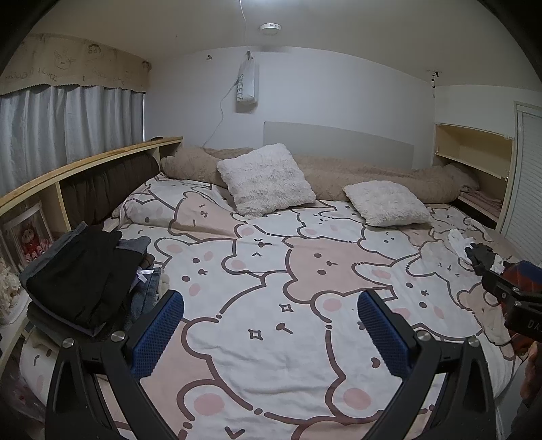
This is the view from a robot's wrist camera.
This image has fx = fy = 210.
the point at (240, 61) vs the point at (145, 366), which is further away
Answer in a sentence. The point at (240, 61) lies farther out.
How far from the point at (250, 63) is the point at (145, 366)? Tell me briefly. ~1.428 m
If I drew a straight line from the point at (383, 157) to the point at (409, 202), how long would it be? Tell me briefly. Around 0.672 m, point to point.
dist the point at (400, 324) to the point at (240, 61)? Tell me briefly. roughly 1.500 m
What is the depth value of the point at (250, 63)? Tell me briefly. 0.975 m.
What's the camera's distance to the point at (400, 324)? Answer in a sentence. It's roughly 0.072 m from the lens.
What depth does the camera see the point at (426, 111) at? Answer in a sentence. I'd say 1.079 m.
